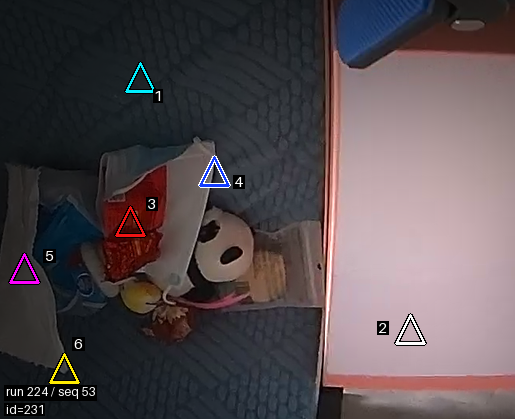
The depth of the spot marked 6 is 510 millimetres.
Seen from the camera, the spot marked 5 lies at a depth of 503 millimetres.
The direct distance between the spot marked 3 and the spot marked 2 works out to 278 millimetres.
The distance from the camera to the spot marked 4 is 506 millimetres.
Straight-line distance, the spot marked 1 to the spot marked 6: 269 millimetres.
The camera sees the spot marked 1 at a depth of 443 millimetres.
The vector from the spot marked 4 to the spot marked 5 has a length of 191 millimetres.
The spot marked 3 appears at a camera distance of 486 millimetres.
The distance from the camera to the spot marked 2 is 544 millimetres.
